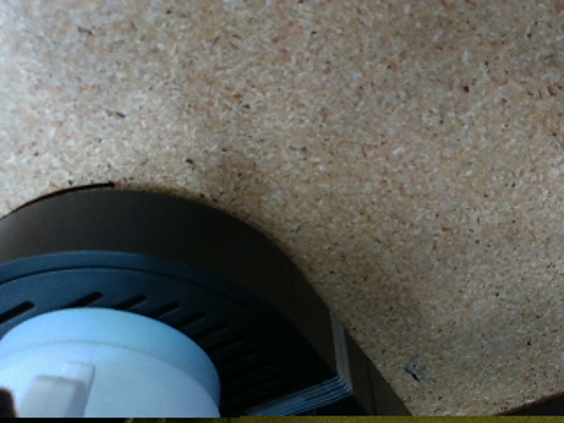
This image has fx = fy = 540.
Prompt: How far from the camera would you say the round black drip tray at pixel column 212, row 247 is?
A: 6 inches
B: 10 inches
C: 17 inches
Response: A: 6 inches

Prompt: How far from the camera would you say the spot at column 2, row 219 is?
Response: 6 inches

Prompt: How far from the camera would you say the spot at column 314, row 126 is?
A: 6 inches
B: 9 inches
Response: A: 6 inches

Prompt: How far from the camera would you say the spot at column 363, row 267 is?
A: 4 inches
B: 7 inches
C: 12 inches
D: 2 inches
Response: B: 7 inches

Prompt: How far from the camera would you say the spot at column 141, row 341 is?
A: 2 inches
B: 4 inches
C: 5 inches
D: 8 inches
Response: C: 5 inches

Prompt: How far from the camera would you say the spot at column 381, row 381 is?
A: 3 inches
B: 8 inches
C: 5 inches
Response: B: 8 inches

